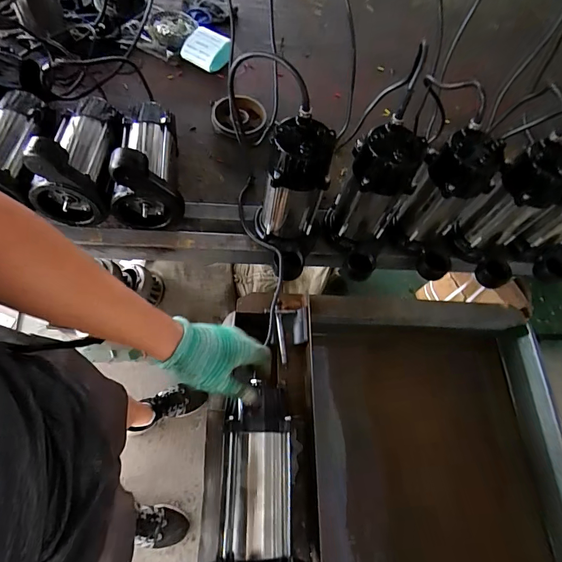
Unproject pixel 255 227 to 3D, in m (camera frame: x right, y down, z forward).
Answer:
(-0.048, -0.103, 0.707)

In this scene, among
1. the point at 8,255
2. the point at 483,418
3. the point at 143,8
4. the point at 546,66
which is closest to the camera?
the point at 8,255

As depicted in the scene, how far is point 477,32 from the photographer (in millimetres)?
1183

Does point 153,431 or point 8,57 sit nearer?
point 8,57

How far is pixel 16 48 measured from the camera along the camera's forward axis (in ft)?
2.44

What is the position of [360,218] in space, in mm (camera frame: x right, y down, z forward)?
(140, -110, 649)

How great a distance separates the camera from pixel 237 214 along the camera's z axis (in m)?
0.72

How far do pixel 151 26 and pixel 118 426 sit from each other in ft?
2.93

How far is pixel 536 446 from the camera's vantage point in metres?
0.66

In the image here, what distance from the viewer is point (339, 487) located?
2.039 feet

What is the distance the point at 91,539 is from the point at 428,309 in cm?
58.3

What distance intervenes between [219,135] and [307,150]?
0.38 m

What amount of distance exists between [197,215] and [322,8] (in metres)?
0.80

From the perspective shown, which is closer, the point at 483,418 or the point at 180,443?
the point at 483,418

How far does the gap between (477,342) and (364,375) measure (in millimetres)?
231

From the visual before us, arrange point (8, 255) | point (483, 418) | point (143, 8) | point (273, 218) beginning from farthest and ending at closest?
point (143, 8) → point (483, 418) → point (273, 218) → point (8, 255)

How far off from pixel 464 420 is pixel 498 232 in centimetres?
36.8

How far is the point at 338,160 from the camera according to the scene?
0.81m

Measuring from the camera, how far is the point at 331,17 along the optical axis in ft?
3.42

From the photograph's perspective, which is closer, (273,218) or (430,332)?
(273,218)

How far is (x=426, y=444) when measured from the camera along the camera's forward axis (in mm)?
729

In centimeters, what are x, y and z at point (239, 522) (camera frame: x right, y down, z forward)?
(-4.8, 27.9, 42.6)

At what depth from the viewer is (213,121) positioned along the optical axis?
816mm
